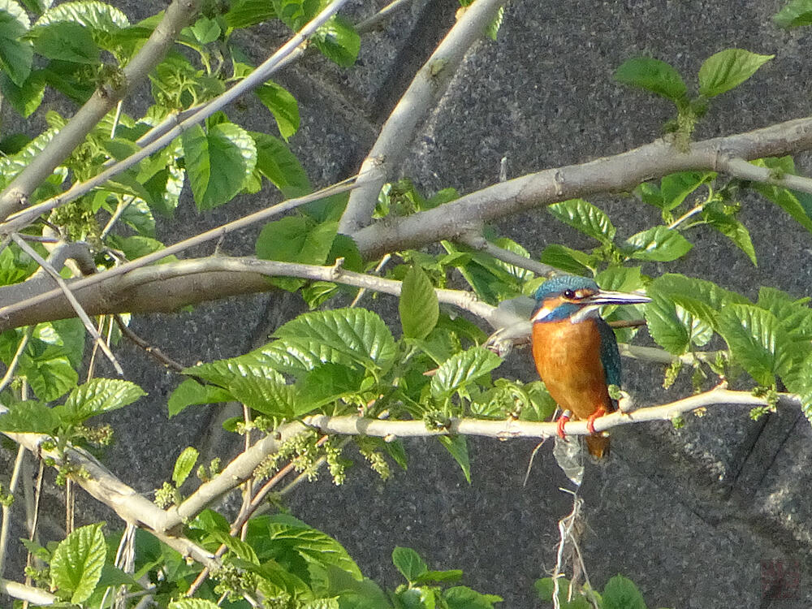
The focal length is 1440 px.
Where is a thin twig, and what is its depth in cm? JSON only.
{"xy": [70, 300], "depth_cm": 74.6}
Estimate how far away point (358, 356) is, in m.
0.774
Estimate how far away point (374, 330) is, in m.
0.789
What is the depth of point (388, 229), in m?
0.929
